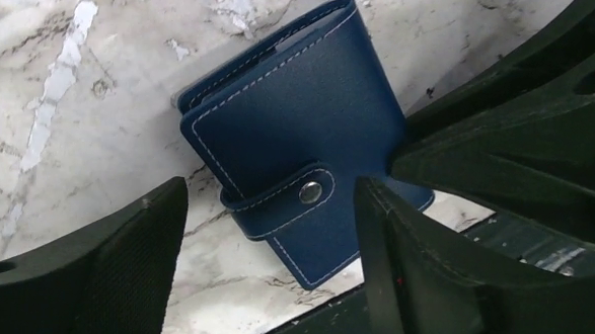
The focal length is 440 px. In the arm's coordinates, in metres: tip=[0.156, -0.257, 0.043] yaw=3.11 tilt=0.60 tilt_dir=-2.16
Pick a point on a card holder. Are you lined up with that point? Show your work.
Card holder: at (292, 122)
Where the gripper would land if lowered vertically: (259, 169)
Gap right in the picture: about 0.012 m
Gap up in the picture: about 0.016 m
Picture right, in the arm's axes = (cos(yaw), sin(yaw)) = (cos(3.11), sin(3.11)) = (-1.000, 0.032)
Picture up, in the arm's axes = (-sin(yaw), cos(yaw)) = (-0.032, -1.000)
Move = gap right * picture right + gap up * picture up = 0.012 * (-1.000, 0.032) + 0.016 * (-0.032, -1.000) = (-0.013, -0.016) m
Goal = tip + move = (0.156, -0.257) + (-0.013, -0.016) = (0.143, -0.273) m
Distance to move = sqrt((-0.013)^2 + (-0.016)^2) = 0.021 m
Lined up (within 0.02 m)? 0.021 >= 0.02, so no
